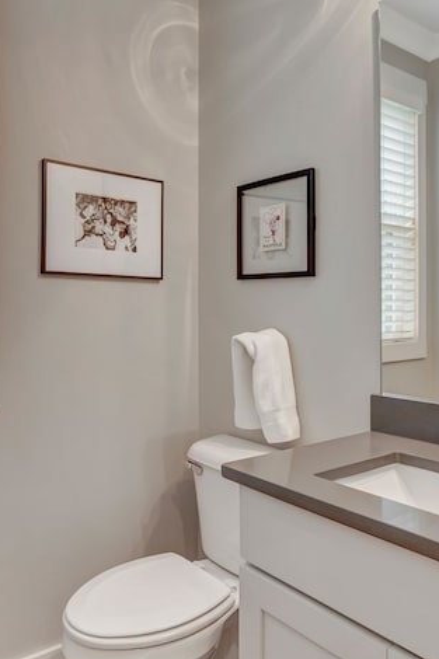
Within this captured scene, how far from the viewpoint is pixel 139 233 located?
2.06 m

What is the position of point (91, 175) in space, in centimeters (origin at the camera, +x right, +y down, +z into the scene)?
(-42, -50, 192)

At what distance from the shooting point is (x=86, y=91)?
1.91 meters

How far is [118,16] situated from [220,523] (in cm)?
168

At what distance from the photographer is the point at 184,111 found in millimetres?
2191

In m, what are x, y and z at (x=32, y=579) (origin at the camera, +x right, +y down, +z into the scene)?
(-0.59, 0.79, 1.83)

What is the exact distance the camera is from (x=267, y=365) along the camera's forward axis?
5.93 feet

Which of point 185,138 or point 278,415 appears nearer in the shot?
point 278,415

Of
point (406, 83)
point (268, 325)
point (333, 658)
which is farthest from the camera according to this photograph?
point (268, 325)

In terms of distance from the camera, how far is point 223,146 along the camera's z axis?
2.12 meters

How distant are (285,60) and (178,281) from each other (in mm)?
802

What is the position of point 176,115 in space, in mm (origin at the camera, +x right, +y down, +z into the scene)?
(-164, -772, 2167)

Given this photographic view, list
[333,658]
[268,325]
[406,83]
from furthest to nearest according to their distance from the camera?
[268,325]
[406,83]
[333,658]

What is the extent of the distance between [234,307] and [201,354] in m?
0.26

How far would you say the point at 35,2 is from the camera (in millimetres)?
1794

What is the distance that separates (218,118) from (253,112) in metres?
0.18

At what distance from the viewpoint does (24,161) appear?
1783mm

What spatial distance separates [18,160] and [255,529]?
1262mm

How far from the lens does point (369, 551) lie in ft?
3.33

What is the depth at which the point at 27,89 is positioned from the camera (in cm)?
178

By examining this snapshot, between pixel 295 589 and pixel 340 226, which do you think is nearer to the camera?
pixel 295 589

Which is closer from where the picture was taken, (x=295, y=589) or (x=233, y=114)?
(x=295, y=589)

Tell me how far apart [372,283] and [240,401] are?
20.9 inches
